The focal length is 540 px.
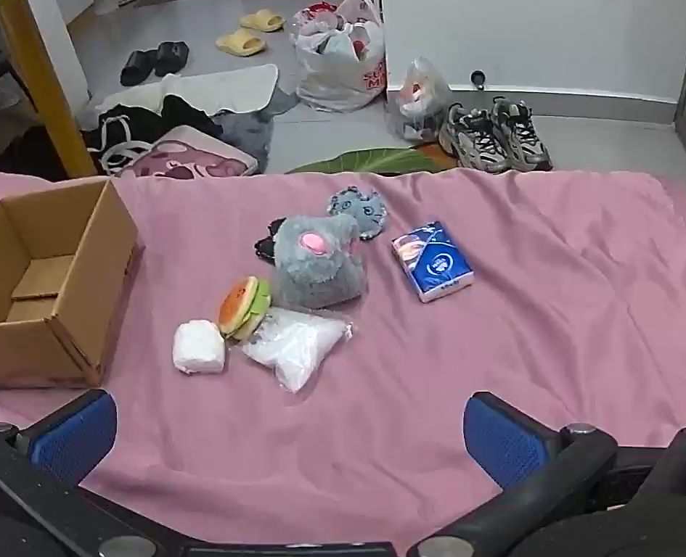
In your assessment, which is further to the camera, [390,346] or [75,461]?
[390,346]

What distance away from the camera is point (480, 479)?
0.37 m

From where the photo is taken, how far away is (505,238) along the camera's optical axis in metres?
0.52

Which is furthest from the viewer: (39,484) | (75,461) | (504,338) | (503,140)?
(503,140)

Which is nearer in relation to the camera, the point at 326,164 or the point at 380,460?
the point at 380,460

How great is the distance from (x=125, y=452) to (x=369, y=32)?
138.6 cm

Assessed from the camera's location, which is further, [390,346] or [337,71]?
[337,71]

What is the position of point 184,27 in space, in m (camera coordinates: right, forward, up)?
(-0.727, 2.269, 1.180)

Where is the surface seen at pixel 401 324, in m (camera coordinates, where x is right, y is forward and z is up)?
(0.052, 0.477, -0.041)

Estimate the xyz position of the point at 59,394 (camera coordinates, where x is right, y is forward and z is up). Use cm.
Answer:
(-26.0, 44.6, -11.0)

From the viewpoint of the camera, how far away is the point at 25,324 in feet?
1.25

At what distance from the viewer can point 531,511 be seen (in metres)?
0.07

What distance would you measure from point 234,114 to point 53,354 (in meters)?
1.36

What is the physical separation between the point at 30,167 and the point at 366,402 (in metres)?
1.33

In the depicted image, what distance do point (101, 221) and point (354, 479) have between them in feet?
1.11

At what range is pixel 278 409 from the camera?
0.43 meters

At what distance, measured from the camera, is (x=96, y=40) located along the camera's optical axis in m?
2.35

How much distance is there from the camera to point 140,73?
1.89 metres

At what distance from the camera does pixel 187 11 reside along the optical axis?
2.43 metres

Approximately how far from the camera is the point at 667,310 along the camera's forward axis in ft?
1.41

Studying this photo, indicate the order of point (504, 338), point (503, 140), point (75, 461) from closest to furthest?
point (75, 461) < point (504, 338) < point (503, 140)

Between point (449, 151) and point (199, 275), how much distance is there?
991 mm

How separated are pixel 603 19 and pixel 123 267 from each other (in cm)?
140.0
